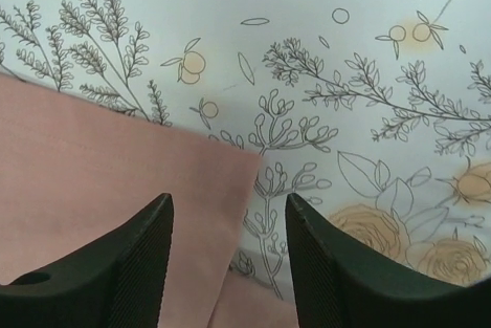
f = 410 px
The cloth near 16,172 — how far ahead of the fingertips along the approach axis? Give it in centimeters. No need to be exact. Approx. 3cm.
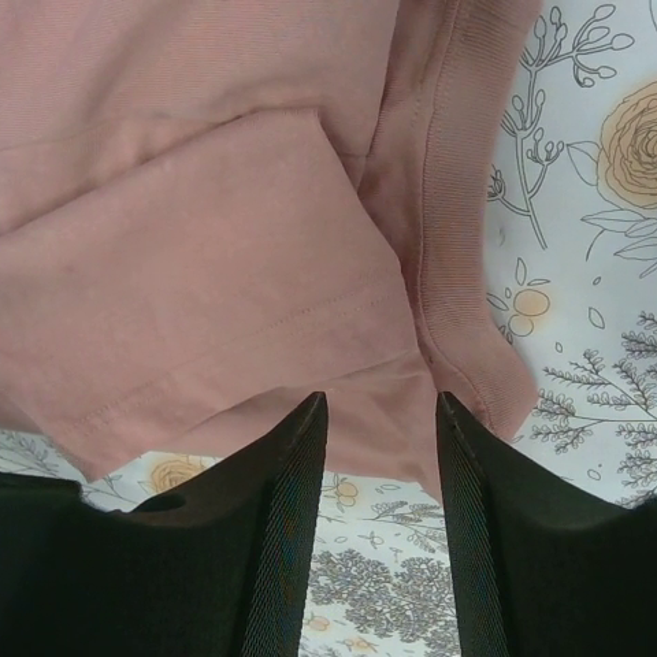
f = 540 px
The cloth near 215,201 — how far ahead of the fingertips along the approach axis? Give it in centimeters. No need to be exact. Approx. 7cm.
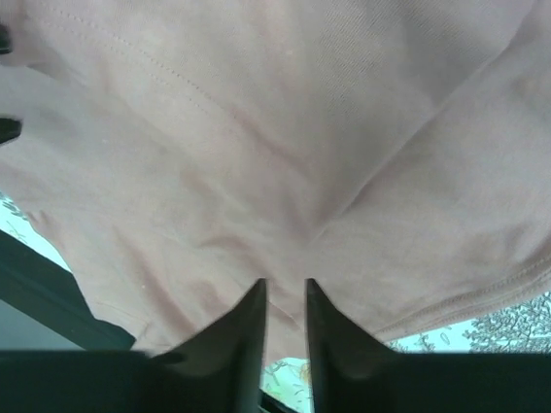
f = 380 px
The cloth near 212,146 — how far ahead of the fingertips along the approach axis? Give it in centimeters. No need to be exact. Approx. 6cm.
